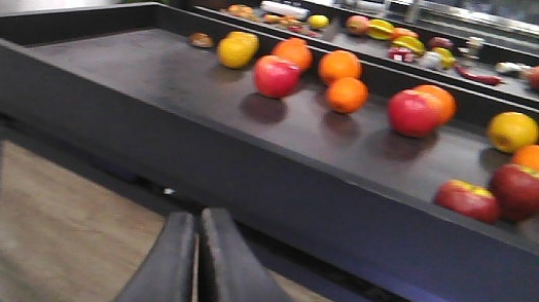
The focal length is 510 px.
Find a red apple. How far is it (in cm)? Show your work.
Pixel: (514, 183)
Edge pixels: (513, 164), (513, 221)
Size in pixels = 221 - 164 = 57 px
True size ~ 8.2 cm
Distance from the camera = focal length * true size / size in pixels = 510 * 8.2 / 57 = 73.4 cm
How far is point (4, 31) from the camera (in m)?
1.066
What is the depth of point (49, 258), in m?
1.045
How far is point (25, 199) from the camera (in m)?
1.042
